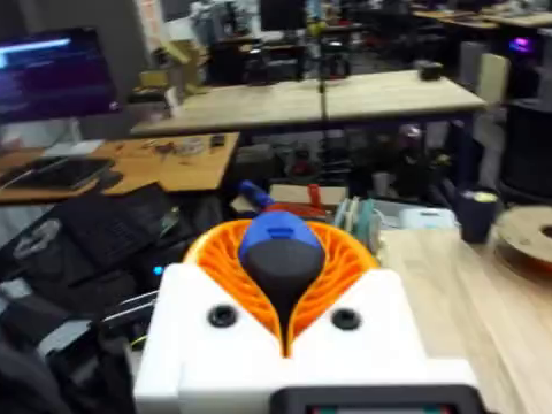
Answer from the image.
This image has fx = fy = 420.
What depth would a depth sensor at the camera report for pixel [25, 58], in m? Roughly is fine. 1.8 metres
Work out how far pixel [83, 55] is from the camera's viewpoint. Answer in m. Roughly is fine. 1.8 metres
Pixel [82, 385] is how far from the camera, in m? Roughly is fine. 0.4 metres
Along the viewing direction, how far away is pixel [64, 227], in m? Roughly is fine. 1.1 metres
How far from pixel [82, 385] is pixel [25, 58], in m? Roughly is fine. 1.9 metres
